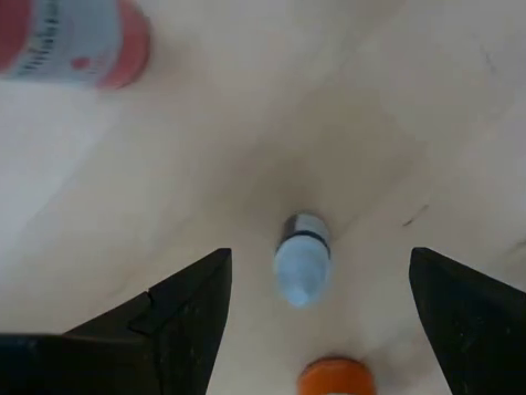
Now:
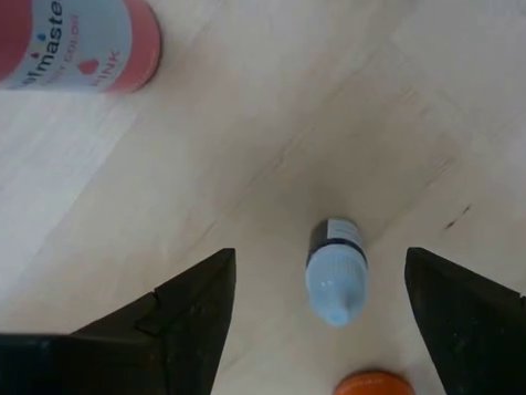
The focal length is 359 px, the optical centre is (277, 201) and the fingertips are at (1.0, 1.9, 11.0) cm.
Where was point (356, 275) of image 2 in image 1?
[320, 264]
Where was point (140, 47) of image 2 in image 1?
[129, 47]
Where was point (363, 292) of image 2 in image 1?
[325, 280]
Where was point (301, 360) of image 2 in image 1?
[269, 346]
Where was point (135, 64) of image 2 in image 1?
[123, 62]
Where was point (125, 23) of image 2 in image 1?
[114, 26]
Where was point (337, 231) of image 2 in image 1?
[305, 224]
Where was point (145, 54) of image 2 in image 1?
[133, 54]
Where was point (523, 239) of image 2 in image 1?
[474, 236]
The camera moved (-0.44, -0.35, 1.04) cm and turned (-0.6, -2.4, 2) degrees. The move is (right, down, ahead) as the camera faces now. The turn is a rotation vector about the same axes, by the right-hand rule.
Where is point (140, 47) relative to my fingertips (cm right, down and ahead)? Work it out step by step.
Same point in image 1: (129, 47)
Lens distortion: small
Without the rotation = (129, 47) rotated by (0.6, 2.4, -2) degrees = (140, 50)
Disparity in y = 50 - 47 = 3 px, too small to triangulate
Depth by eye ≈ 10.8 cm
Right of the camera = (x - centre x) × depth / focal length = (140 - 277) × 10.8 / 359 = -4.1 cm
Down from the camera = (y - centre y) × depth / focal length = (47 - 201) × 10.8 / 359 = -4.6 cm
Offset = (right, down, depth) - fingertips = (-4.1, -4.6, 10.8) - (1.0, 1.9, 11.0) = (-5.1, -6.5, -0.2) cm
If I closed now, would that point be between the fingertips? no
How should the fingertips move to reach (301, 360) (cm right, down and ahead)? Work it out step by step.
Same point in image 1: (269, 346)
Lens distortion: small
Without the rotation = (269, 346) rotated by (0.6, 2.4, -2) degrees = (289, 342)
Disparity in y = 342 - 360 = -18 px
Pixels from centre = 342 - 201 = 141 px
Depth = (focal length × move down - pixels from centre × move ahead) / disparity = (359 × (-0.35) - 141 × 1.04) / (-18) = (-125.65 - 146.64) / (-18) = -272.29 / (-18) = 15.1 cm
Right of the camera = (x - centre x) × depth / focal length = (301 - 277) × 15.1 / 359 = 1.0 cm
Down from the camera = (y - centre y) × depth / focal length = (360 - 201) × 15.1 / 359 = 6.7 cm
Offset = (right, down, depth) - fingertips = (1.0, 6.7, 15.1) - (1.0, 1.9, 11.0) = (0.0, 4.8, 4.1) cm
If I closed now, would that point be between the fingertips? no
